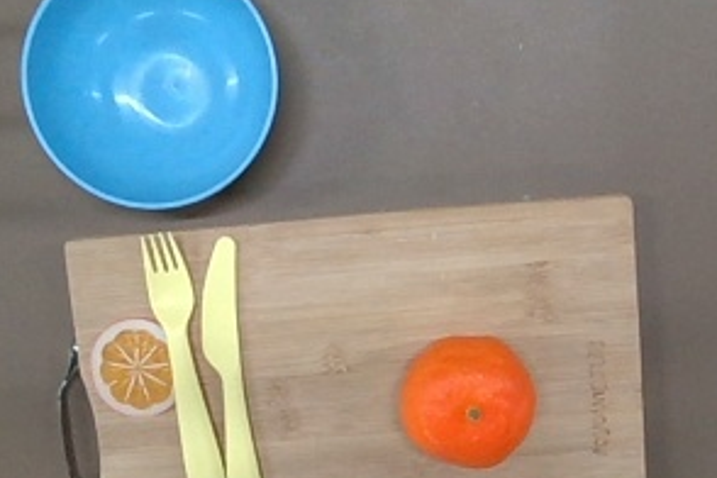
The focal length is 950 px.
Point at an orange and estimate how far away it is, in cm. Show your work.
Position in the image: (469, 396)
Opposite edges: (401, 402), (535, 402)
Size in pixels = 535 − 401 = 134 px
Real size ≈ 7.2 cm
Depth = focal length × real size ÷ size in pixels = 950 × 7.2 ÷ 134 = 51.0 cm
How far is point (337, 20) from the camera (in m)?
0.539
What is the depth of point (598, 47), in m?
0.543
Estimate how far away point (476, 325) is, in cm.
55.0
